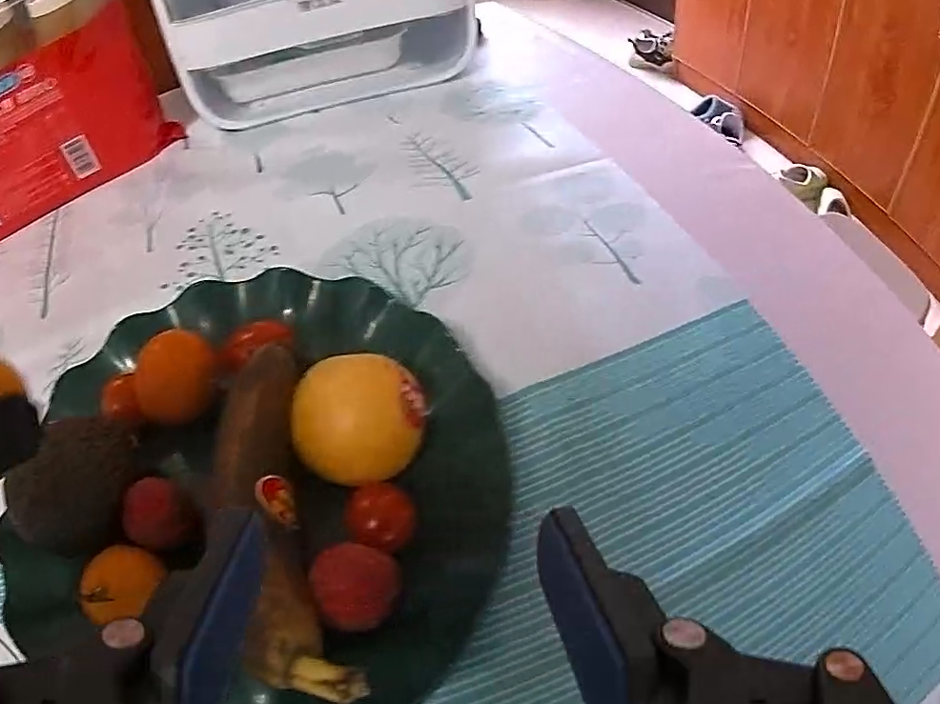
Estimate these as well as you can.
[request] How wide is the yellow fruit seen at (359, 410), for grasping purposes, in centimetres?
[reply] 5.2
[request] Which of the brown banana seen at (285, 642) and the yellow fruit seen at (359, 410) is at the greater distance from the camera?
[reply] yellow fruit
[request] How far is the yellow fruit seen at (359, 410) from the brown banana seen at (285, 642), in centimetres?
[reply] 8.9
